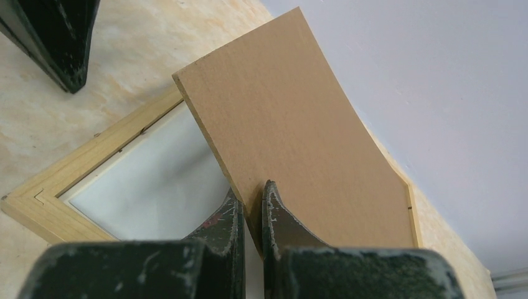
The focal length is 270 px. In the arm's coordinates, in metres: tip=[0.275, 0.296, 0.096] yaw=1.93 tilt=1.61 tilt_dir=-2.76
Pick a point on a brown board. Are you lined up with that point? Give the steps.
Brown board: at (281, 124)
Going straight down, the gripper lands at: (192, 238)
Error right in the picture ~ 0.012 m
Error up in the picture ~ 0.052 m
Picture right, in the arm's axes = (cos(yaw), sin(yaw)) = (cos(1.93), sin(1.93)) = (-0.352, 0.936)
Picture up, in the arm's axes = (-sin(yaw), cos(yaw)) = (-0.936, -0.352)
Move = error right * picture right + error up * picture up = 0.012 * (-0.352, 0.936) + 0.052 * (-0.936, -0.352) = (-0.053, -0.007) m
New position = tip + move = (0.275, 0.296) + (-0.053, -0.007) = (0.222, 0.289) m
Distance to move = sqrt((-0.053)**2 + (-0.007)**2) = 0.053 m
Lined up (within 0.02 m)? 0.053 >= 0.02, so no
